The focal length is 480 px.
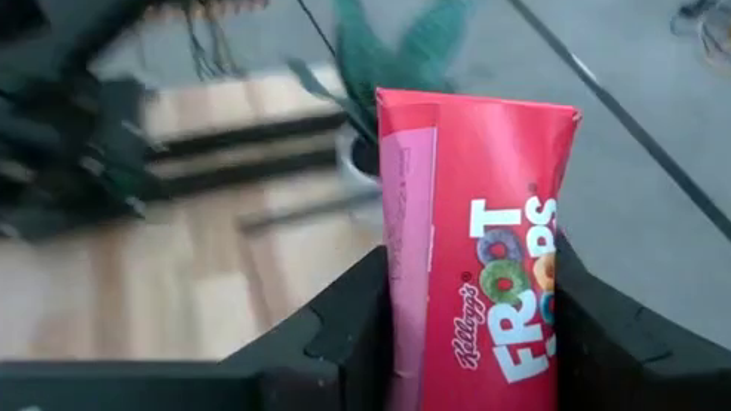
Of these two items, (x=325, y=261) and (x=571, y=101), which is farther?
(x=571, y=101)

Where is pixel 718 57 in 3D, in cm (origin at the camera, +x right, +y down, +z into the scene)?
(188.1, -78.9, 236.2)

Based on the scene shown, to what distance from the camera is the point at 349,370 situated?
6.3 centimetres

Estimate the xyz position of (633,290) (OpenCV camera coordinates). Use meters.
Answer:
(0.867, 0.275, 1.492)

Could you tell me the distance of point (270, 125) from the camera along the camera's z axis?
23.08 inches

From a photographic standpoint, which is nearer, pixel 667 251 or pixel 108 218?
pixel 108 218

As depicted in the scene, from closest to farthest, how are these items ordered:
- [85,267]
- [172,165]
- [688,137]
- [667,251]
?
[85,267], [172,165], [667,251], [688,137]

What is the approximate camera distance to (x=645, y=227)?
1.652 metres

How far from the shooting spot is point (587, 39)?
2395 mm

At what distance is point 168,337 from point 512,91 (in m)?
1.954

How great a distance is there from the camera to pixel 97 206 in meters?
0.496

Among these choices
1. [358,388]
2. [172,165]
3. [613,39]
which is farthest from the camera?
[613,39]

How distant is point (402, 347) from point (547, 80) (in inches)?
91.12

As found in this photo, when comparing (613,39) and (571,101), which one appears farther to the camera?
(613,39)

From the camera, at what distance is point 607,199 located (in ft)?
5.653

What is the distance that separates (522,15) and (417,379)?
2759 millimetres

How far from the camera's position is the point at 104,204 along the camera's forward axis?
49.8 centimetres

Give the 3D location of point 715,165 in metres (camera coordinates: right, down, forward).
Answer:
(1.455, -0.164, 1.864)

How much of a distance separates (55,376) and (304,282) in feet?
1.460

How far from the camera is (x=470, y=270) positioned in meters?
0.079

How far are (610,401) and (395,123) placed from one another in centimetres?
5.5

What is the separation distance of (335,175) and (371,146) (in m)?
0.090

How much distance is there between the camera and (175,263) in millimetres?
484
